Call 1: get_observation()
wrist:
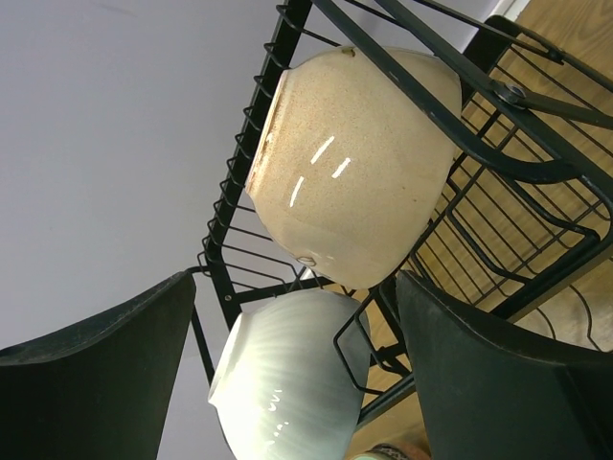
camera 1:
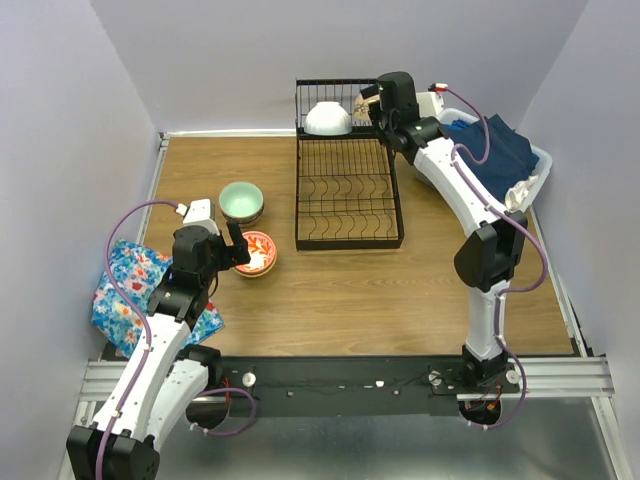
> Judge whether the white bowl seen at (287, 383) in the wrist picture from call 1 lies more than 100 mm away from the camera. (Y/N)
Y.
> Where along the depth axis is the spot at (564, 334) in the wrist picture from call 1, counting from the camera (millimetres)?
~327 mm.
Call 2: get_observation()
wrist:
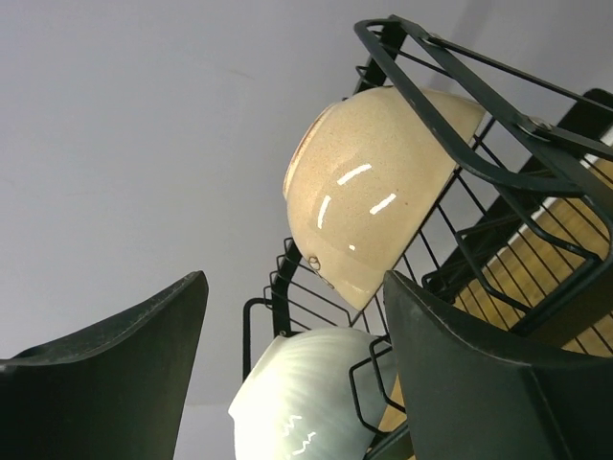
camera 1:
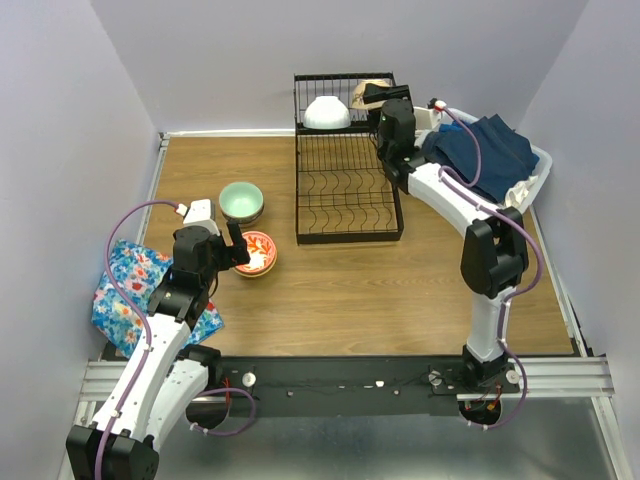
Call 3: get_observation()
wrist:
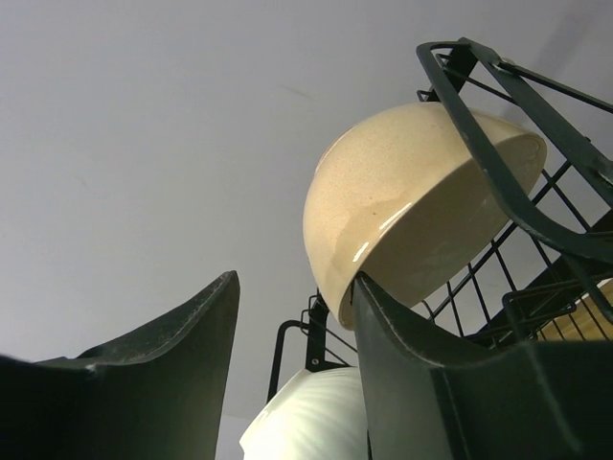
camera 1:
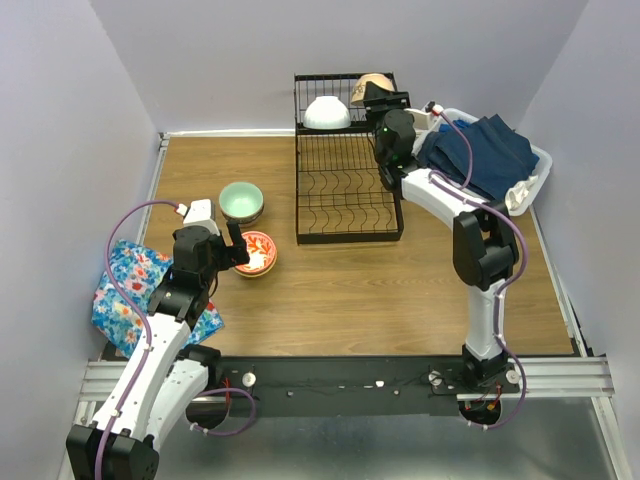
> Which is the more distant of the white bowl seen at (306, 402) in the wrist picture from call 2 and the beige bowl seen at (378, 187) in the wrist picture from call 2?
The white bowl.
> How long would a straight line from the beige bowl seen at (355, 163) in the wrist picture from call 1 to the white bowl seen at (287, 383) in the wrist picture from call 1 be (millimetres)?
~114 mm.
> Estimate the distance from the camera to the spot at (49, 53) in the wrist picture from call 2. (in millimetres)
~280 mm.
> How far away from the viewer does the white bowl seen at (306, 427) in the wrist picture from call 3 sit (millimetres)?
~175 mm.
